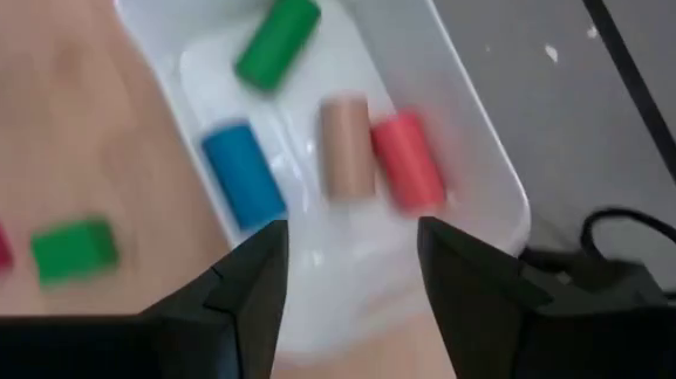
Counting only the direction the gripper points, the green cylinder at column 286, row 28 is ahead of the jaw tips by 5.6 inches.
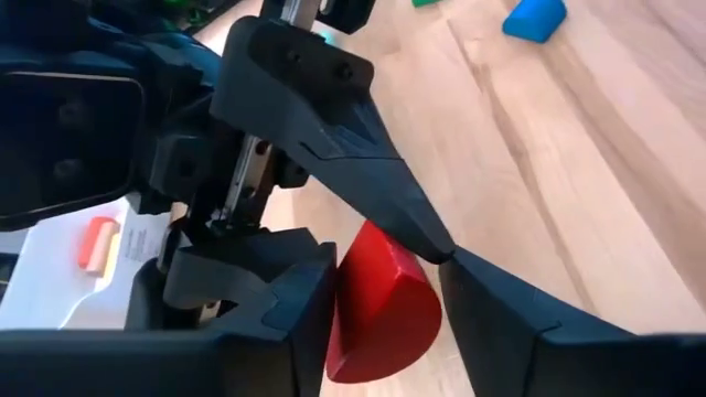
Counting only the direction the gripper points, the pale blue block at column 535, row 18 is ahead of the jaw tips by 8.0 inches.
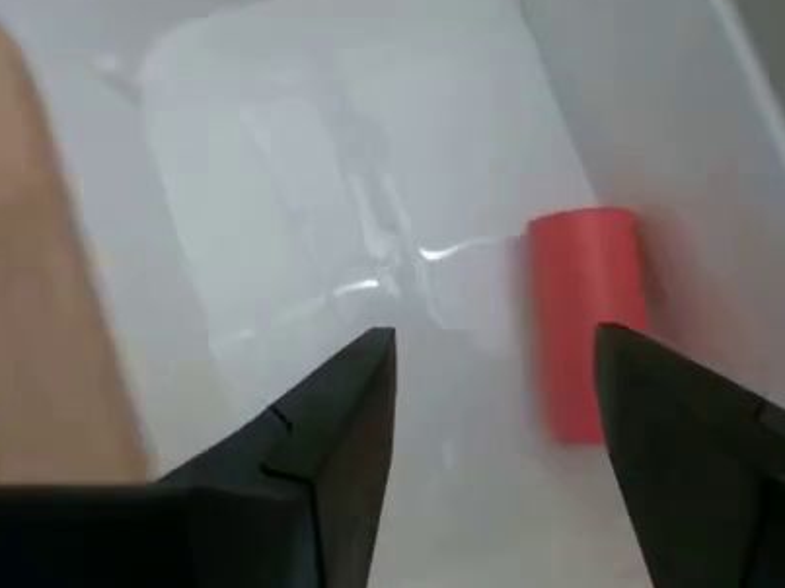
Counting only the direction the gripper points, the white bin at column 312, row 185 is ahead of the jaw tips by 3.4 inches.
